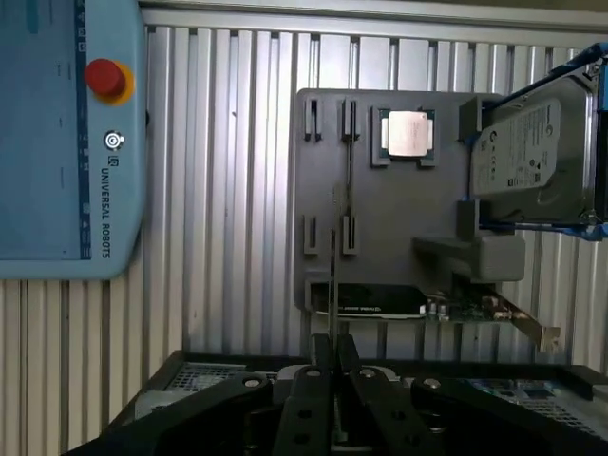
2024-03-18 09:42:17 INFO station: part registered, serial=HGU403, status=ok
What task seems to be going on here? A robot gripper seems to be handling computer parts, either putting a computer together or taking it apart.
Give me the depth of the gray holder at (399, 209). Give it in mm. It's 371 millimetres away.
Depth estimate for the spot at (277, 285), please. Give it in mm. It's 376 millimetres away.
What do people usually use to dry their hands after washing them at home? A towel
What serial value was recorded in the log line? The recorded serial value is HGU403.
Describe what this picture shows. A dark gripper reaches over a ridged metal table with a grey fixture holding computer parts, including a hard drive, while a light blue Universal Robots control panel with a red button lies at the upper left.
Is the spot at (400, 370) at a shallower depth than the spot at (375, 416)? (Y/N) N
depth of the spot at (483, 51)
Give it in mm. Approximately 376 millimetres.
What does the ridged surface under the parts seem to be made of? Metal, probably aluminium
